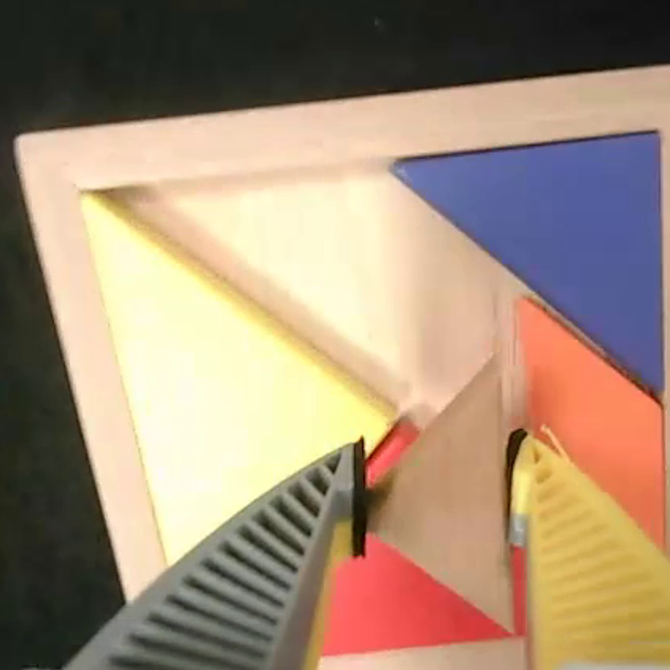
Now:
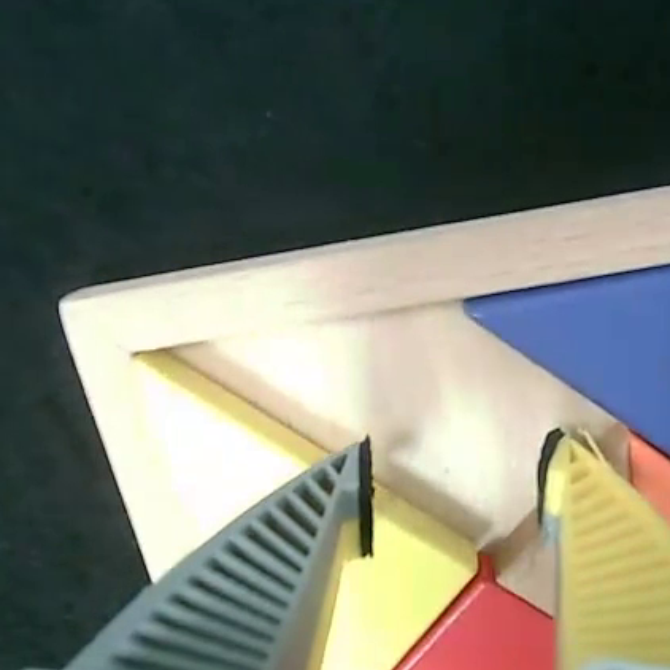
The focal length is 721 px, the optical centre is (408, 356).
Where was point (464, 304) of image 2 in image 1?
[392, 163]
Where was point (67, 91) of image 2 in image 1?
out of view
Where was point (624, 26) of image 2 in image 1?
out of view
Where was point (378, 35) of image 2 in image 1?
out of view
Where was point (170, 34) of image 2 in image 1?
out of view
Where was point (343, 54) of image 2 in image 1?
out of view
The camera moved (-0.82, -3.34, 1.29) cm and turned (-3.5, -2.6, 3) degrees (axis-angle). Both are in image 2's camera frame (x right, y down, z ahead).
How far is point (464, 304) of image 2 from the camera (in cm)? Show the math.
Same point in image 1: (392, 163)
Lens distortion: small
Without the rotation = (392, 163) rotated by (3.5, 2.6, -3) degrees = (413, 115)
Shift in y = 115 − 304 = -189 px
Pixels from centre = 115 − 356 = -241 px
Depth = (focal length × move down − pixels from centre × move ahead) ÷ shift = (721 × (-3.34) − (-241) × 1.29) ÷ (-189) = (-2408.14 − (-310.89)) ÷ (-189) = -2097.25 ÷ (-189) = 11.1 cm
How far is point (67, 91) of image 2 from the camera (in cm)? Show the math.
Same point in image 1: out of view, so can't triangulate
Depth ≈ 10.9 cm
